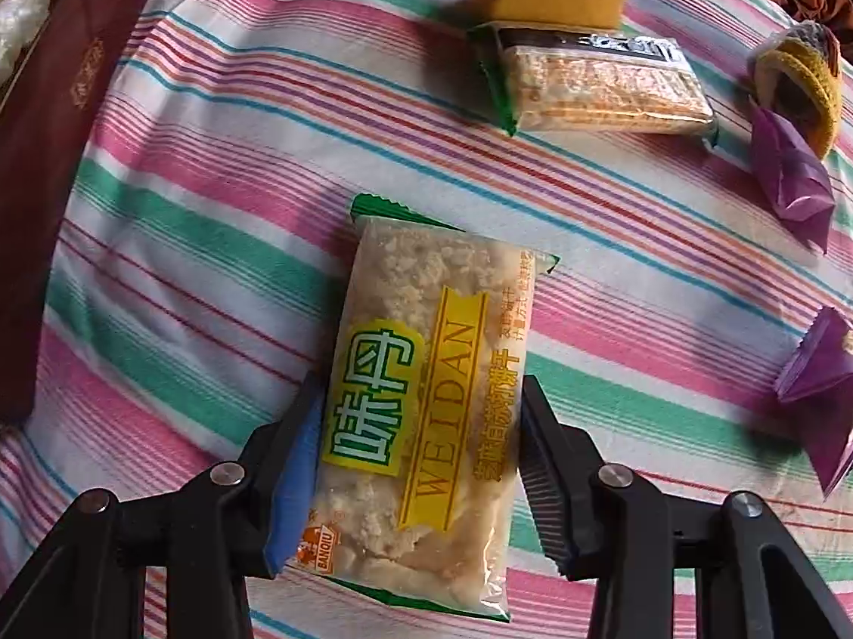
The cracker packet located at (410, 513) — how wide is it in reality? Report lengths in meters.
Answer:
0.046 m
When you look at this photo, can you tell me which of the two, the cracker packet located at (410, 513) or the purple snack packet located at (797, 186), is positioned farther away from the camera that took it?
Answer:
the purple snack packet
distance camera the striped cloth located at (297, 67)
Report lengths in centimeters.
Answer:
16.8 cm
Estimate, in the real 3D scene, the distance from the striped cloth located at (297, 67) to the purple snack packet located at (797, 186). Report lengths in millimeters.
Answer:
209 mm
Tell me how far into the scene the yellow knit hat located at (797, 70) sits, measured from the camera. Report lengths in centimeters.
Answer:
16.0 cm
